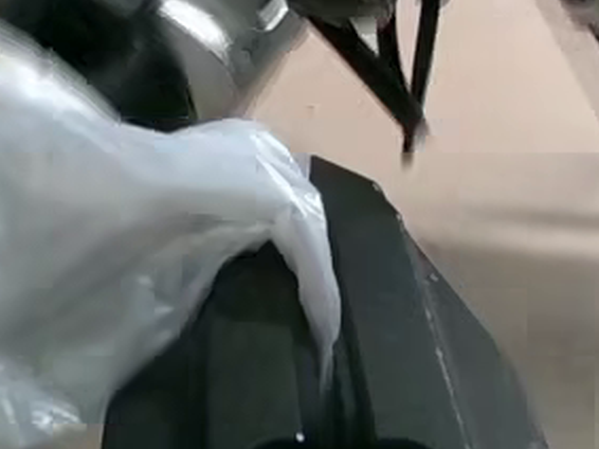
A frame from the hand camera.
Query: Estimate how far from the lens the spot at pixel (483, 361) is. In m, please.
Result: about 0.071 m
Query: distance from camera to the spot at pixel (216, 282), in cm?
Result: about 7.2 cm
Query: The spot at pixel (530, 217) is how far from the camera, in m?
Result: about 0.289 m
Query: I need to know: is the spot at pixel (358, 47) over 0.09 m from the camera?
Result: yes
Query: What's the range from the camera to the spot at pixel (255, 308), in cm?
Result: about 7.0 cm
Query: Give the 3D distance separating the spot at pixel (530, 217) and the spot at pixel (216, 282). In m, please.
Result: about 0.233 m
